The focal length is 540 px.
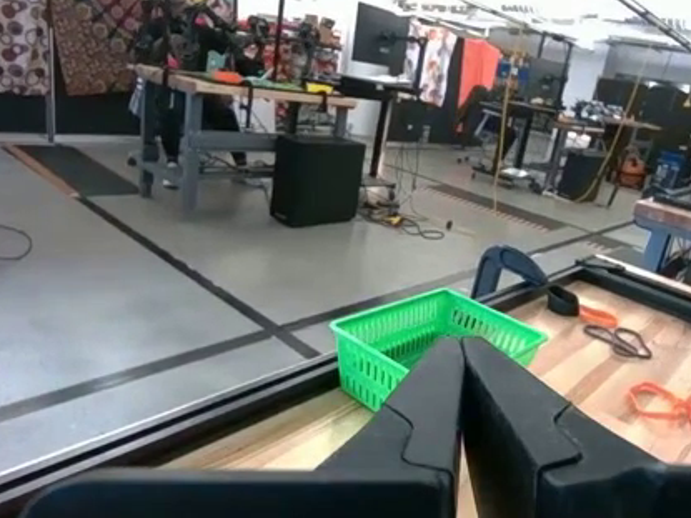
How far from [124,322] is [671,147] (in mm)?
4724

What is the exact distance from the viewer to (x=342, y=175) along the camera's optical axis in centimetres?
383.4

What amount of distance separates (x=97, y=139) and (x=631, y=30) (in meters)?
4.797

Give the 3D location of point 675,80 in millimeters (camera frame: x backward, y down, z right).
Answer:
(-4469, -1592, 2928)

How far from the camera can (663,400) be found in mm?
462

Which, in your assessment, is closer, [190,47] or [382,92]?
[190,47]

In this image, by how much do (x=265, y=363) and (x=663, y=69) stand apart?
175.38 inches

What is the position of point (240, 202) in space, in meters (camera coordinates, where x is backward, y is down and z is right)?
(-4.099, -0.413, -0.751)

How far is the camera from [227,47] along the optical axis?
3.598 m

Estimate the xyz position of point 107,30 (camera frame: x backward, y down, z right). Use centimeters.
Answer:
(-456.8, -181.1, -186.8)

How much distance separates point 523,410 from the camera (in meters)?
0.070

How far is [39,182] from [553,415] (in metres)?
4.371

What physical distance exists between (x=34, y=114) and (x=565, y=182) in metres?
4.714

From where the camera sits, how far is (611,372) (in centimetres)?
50.5

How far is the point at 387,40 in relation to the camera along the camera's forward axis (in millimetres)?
3795

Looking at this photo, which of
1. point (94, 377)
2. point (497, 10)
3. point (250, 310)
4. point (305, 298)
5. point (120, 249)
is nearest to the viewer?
point (94, 377)

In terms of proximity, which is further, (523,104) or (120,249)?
(523,104)

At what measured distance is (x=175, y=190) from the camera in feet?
13.525

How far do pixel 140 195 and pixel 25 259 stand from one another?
1.267 meters

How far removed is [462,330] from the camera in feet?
1.596

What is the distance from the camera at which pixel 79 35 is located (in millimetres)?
4497

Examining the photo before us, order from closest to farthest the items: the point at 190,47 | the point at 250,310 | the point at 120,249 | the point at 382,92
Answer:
the point at 250,310 < the point at 120,249 < the point at 190,47 < the point at 382,92

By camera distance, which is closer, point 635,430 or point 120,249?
point 635,430
